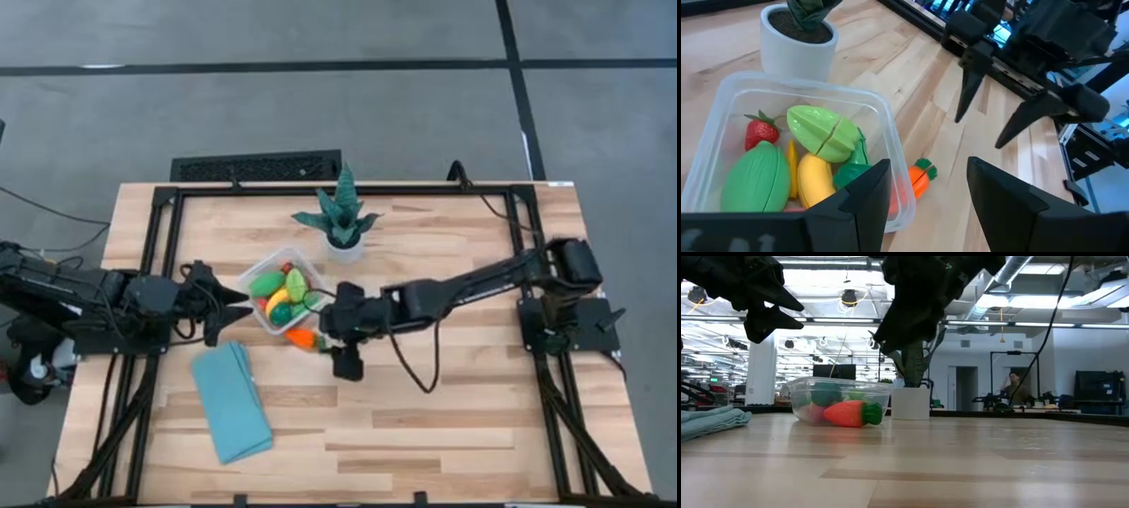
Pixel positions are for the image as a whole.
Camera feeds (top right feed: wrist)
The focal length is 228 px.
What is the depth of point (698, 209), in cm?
14.5
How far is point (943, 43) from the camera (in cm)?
26.7
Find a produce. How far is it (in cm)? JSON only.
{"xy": [813, 165], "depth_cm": 22.8}
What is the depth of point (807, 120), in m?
0.23
